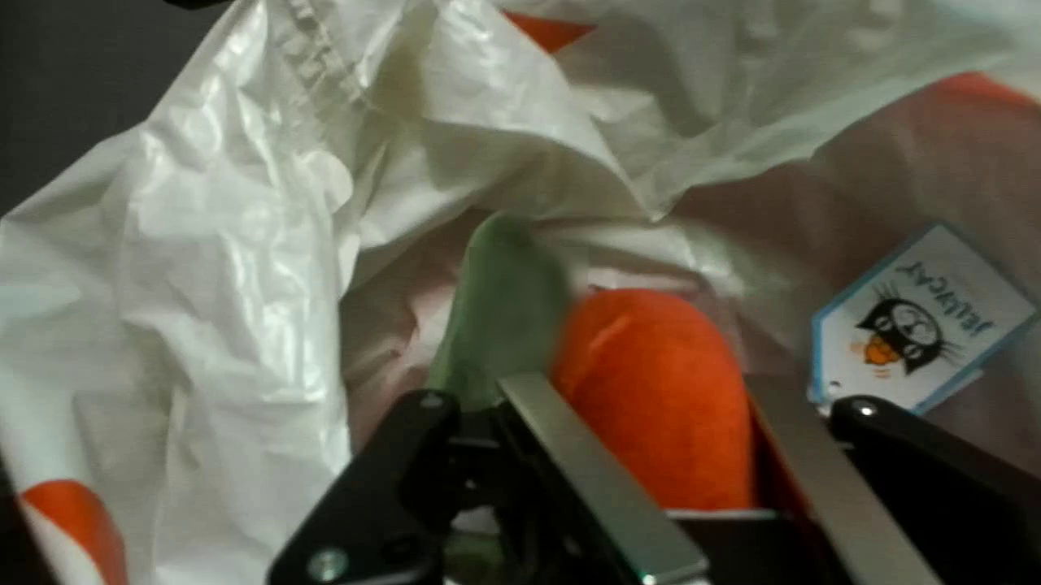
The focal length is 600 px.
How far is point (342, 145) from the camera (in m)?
0.199
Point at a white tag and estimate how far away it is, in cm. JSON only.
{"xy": [919, 317], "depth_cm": 15.5}
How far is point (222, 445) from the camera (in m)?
0.146
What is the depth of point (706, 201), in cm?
17.9
